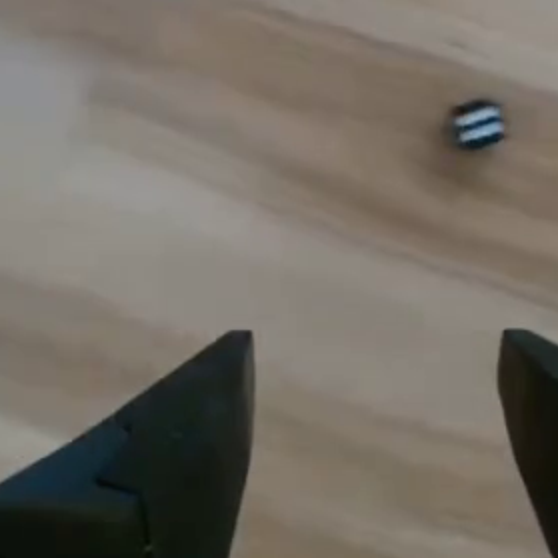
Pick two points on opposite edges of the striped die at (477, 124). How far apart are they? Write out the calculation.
Actual span ~ 1.6 cm
Opposite edges: (449, 124), (503, 124)
Span in the image = 503 - 449 = 54 px
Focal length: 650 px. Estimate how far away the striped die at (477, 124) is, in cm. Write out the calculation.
Distance = focal length * actual span / span in the image = 650 * 1.6 / 54 = 19.3 cm
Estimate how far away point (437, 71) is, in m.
0.203
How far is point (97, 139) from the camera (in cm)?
21.7
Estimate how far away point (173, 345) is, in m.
0.225
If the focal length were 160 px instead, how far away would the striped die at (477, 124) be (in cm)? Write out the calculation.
Distance = focal length * actual span / span in the image = 160 * 1.6 / 54 = 4.7 cm
